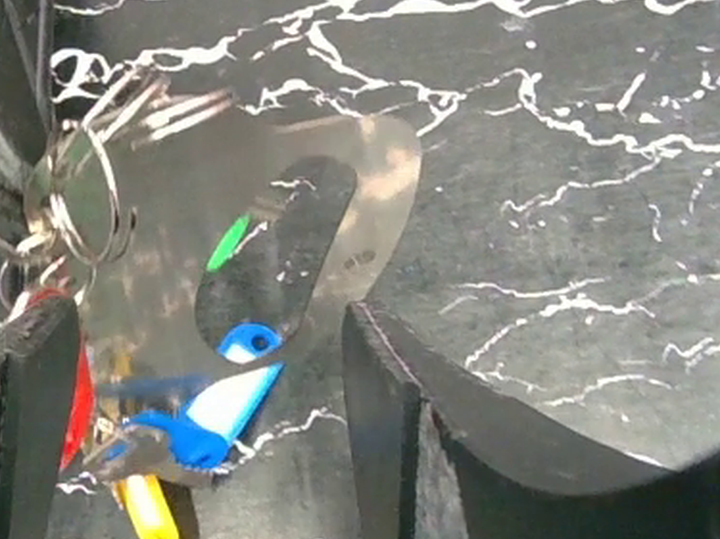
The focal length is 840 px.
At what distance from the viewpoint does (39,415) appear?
0.120m

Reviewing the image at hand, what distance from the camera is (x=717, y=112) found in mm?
309

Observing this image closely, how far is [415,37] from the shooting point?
333 millimetres

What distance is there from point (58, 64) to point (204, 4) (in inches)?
2.74

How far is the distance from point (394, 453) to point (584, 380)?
0.615ft

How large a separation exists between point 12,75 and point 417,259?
0.598 feet

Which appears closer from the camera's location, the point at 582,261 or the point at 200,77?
the point at 582,261

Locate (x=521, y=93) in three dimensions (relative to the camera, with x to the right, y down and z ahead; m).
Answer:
(0.059, -0.067, 0.320)

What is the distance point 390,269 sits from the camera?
30.1 centimetres

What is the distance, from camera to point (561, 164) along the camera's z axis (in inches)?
12.14

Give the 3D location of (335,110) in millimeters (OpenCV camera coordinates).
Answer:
(-10, -62, 325)

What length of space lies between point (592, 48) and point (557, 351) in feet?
0.389

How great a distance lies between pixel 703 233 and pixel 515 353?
0.248ft

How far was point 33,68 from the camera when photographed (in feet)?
0.492

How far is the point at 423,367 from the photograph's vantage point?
109mm

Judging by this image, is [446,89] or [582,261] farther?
[446,89]

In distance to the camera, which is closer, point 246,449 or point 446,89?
point 246,449

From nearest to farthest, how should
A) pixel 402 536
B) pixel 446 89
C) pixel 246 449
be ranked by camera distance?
pixel 402 536
pixel 246 449
pixel 446 89

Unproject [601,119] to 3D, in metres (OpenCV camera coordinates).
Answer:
(0.086, -0.055, 0.313)

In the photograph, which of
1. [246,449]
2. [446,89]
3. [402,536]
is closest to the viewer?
[402,536]

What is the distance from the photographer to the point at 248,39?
342 mm

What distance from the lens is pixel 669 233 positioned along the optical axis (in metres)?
0.296

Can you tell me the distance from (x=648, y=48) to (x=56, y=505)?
271 mm
